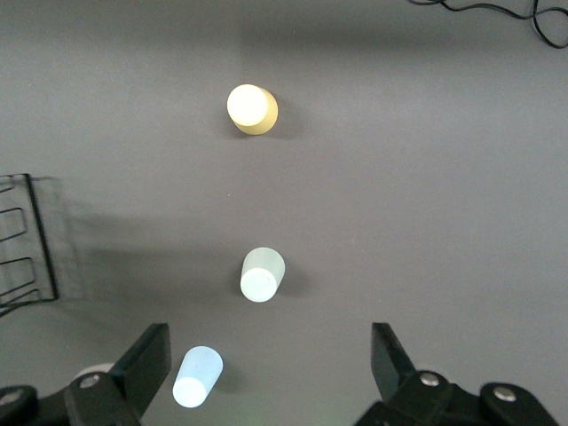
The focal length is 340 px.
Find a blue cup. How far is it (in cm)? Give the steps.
Position in the image: (197, 377)
Edge pixels: (179, 368), (213, 385)
Apparent size = √((213 - 179)² + (385 - 368)²) = 38 px
True size ≈ 6.7 cm
Distance from the camera = focal length × true size / apparent size = 340 × 6.7 / 38 = 59.9 cm
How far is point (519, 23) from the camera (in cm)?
52.8
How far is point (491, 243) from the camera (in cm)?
59.3
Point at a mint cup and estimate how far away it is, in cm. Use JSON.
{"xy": [264, 274], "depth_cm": 52.3}
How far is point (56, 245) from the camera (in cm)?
62.0
